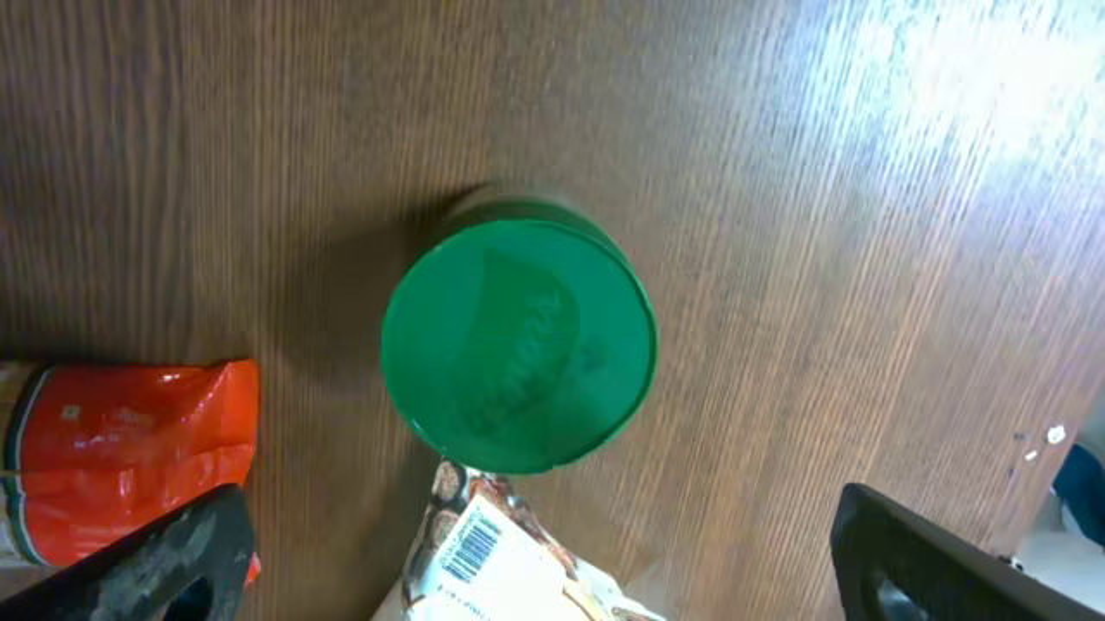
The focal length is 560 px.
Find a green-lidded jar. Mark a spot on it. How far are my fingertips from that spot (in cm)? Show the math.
Where the fingertips would meet: at (546, 514), depth ≈ 9.5 cm
Green-lidded jar: at (520, 342), depth ≈ 13.2 cm
Ahead = object depth − fingertip depth = 13.2 − 9.5 = 3.7 cm
Right of the fingertips ≈ -0.6 cm
Down from the fingertips ≈ -2.7 cm
Straight-line distance = √(ahead² + right² + down²) = √(3.7² + (-0.6)² + (-2.7)²) = 4.6 cm
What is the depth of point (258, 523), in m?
0.09
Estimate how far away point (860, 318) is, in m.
0.23
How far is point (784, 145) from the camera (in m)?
0.20
